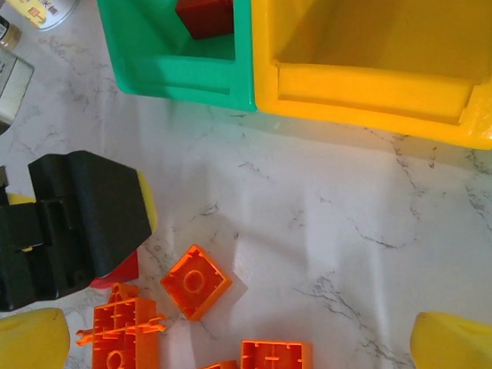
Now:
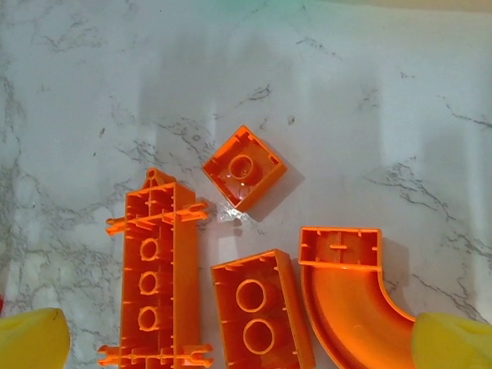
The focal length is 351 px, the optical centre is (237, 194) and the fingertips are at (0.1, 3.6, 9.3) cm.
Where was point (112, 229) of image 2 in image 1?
[82, 341]
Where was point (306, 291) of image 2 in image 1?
out of view
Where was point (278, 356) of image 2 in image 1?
out of view
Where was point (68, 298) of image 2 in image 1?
out of view
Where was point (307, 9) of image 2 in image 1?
[246, 136]
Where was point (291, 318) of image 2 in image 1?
out of view
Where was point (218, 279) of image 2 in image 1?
out of view
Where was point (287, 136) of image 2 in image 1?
[233, 249]
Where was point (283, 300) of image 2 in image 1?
out of view
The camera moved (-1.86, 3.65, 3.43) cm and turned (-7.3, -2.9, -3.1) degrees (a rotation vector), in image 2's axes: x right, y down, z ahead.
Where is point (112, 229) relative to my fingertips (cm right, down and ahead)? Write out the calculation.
In image 1: (82, 341)
Lens distortion: small
With the camera's turn undone = (82, 341) rotated by (7.3, 2.9, 3.1) degrees = (103, 281)
Shift in y = 281 - 229 = 52 px
Pixels from centre = 281 - 194 = 87 px
Depth = (focal length * move down - pixels from centre * move ahead) / shift = (351 * 3.65 - 87 * 3.43) / 52 = (1281.15 - 298.41) / 52 = 982.74 / 52 = 18.9 cm
Right of the camera = (x - centre x) * depth / focal length = (112 - 237) * 18.9 / 351 = -6.7 cm
Down from the camera = (y - centre y) * depth / focal length = (229 - 194) * 18.9 / 351 = 1.9 cm
From the fingertips = (right, down, depth) - fingertips = (-6.7, 1.9, 18.9) - (0.1, 3.6, 9.3) = (-6.8, -1.7, 9.6) cm
Between the fingers? no
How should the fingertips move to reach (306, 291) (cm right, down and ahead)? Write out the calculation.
In image 1: out of view, so can't triangulate
Estimated depth ≈ 14.3 cm
Right of the camera = (x - centre x) * depth / focal length = (306 - 237) * 14.3 / 351 = 2.8 cm
Down from the camera = (y - centre y) * depth / focal length = (291 - 194) * 14.3 / 351 = 4.0 cm
From the fingertips = (right, down, depth) - fingertips = (2.8, 4.0, 14.3) - (0.1, 3.6, 9.3) = (2.7, 0.4, 5.0) cm
Between the fingers? no
